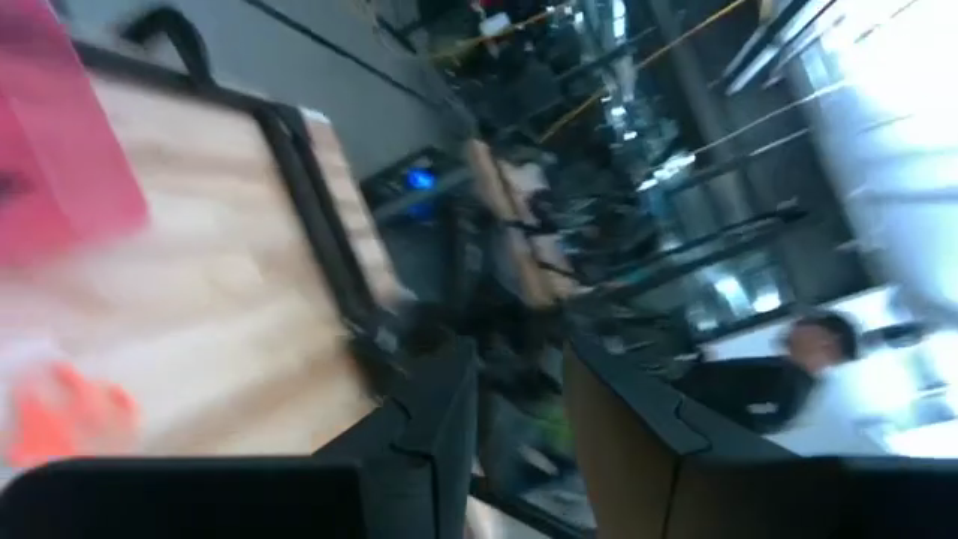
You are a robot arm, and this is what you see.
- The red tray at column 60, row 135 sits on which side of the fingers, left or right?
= left
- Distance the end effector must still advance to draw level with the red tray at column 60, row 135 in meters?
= 0.282
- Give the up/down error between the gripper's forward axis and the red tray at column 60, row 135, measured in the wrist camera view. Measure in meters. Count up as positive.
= 0.030
